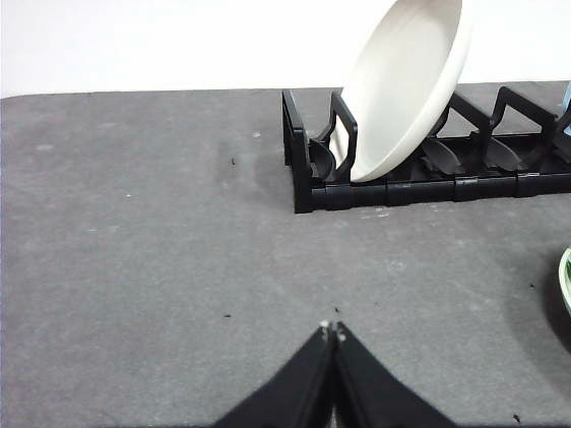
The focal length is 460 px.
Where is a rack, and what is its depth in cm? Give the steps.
Pixel: (554, 158)
Endpoints: (462, 96), (470, 200)
Size in pixels = √((470 − 462)² + (200 − 96)²) = 104 px
Actual size ≈ 10.5 cm
Distance = focal length × actual size / size in pixels = 460 × 10.5 / 104 = 46.4 cm
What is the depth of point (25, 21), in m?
0.63
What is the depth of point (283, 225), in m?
0.40
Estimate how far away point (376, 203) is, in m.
0.43
